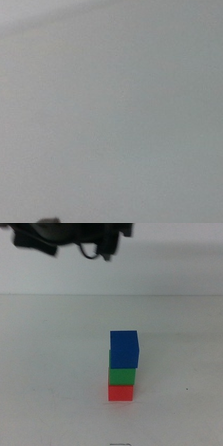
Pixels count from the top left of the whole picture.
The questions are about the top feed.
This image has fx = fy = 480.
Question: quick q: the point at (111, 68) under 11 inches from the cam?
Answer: Nope.

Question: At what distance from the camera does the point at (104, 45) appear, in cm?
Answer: 59

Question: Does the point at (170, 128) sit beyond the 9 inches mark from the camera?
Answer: Yep.

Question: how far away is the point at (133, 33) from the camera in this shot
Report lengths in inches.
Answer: 23

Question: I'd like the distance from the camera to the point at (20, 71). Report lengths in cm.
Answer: 61

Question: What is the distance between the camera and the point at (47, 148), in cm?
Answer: 55

